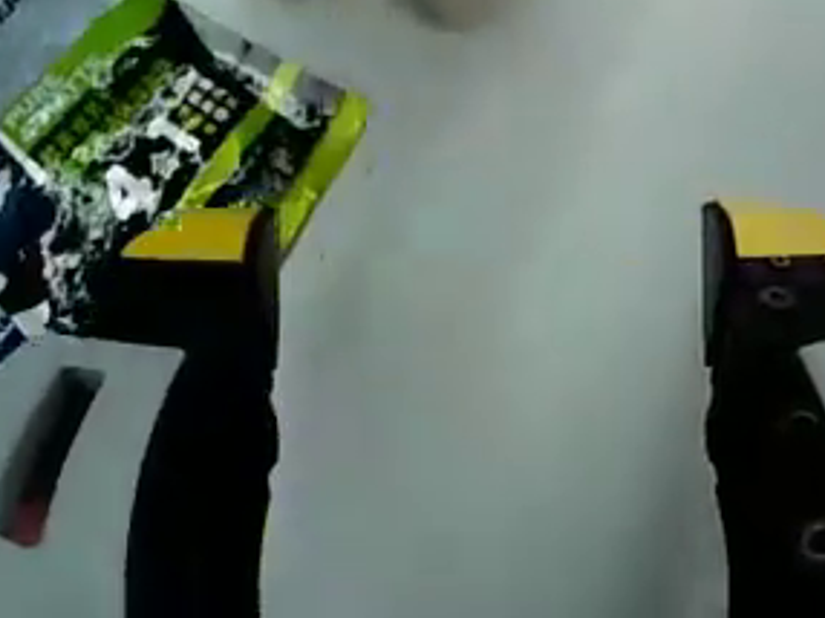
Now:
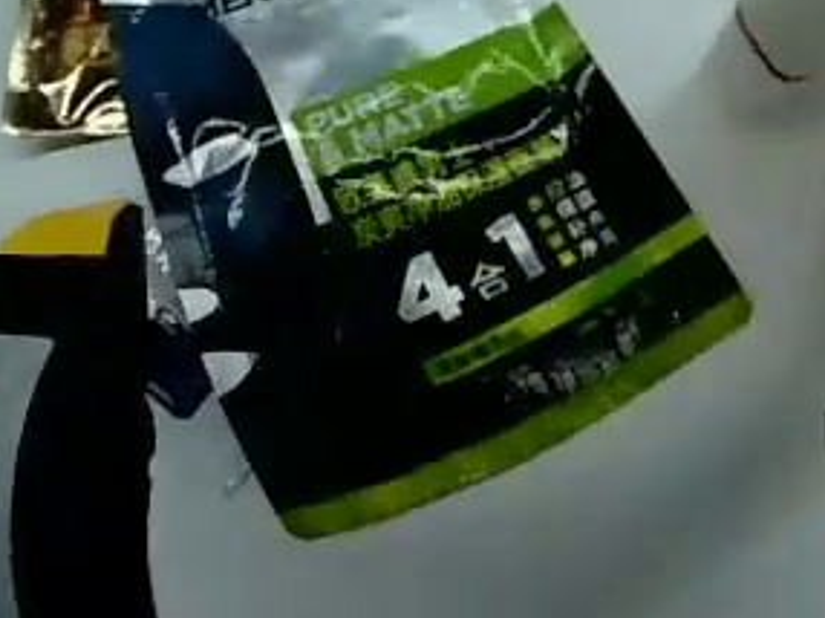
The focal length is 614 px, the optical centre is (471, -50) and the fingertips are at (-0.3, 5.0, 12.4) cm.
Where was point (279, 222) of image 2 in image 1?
[17, 198]
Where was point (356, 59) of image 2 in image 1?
[25, 72]
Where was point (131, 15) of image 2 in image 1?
out of view
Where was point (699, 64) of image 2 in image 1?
out of view
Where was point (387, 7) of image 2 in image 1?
[33, 32]
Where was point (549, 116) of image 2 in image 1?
[159, 45]
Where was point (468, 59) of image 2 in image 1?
[93, 37]
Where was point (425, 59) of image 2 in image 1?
[66, 50]
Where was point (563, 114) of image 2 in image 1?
[167, 38]
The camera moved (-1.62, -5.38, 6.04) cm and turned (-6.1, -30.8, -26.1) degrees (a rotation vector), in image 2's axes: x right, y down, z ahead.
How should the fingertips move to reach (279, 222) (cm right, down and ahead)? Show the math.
Match in image 1: (17, 198)
Lens distortion: too large to triangulate
Depth by eye ≈ 12.4 cm
Right of the camera ≈ -4.3 cm
Down from the camera ≈ 6.2 cm
Offset = (right, down, depth) − fingertips = (-4.3, 6.2, 12.4) − (-0.3, 5.0, 12.4) = (-4.0, 1.2, 0.0) cm
Between the fingers? maybe
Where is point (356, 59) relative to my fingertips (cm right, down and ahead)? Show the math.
Match in image 1: (25, 72)
Lens distortion: too large to triangulate
Depth by eye ≈ 15.1 cm
Right of the camera = (x − centre x) × depth ÷ focal length = (356 − 471) × 15.1 ÷ 614 = -2.8 cm
Down from the camera = (y − centre y) × depth ÷ focal length = (59 − (-50)) × 15.1 ÷ 614 = 2.7 cm
Offset = (right, down, depth) − fingertips = (-2.8, 2.7, 15.1) − (-0.3, 5.0, 12.4) = (-2.5, -2.3, 2.7) cm
Between the fingers? no
